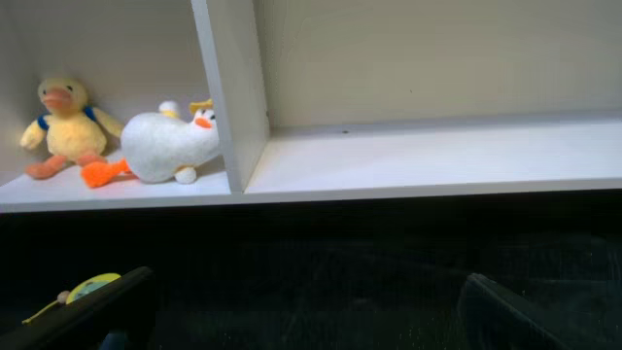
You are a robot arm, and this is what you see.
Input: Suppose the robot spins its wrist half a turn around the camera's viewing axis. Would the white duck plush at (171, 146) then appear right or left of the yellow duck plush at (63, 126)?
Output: Left
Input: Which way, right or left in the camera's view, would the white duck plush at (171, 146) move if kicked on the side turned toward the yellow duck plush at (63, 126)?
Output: Right
